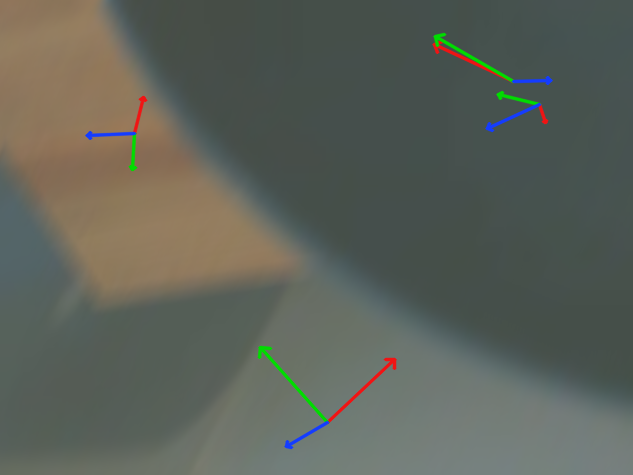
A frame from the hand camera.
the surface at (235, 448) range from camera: 70 cm
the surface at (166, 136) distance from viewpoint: 34 cm
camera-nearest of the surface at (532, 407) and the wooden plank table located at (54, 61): the wooden plank table located at (54, 61)
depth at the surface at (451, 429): 65 cm
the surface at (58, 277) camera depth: 94 cm
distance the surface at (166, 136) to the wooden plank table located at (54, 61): 5 cm
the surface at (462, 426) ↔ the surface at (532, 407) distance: 5 cm
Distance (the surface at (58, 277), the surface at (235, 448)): 34 cm
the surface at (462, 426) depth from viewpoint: 65 cm
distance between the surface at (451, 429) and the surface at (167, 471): 22 cm
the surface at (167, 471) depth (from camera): 70 cm
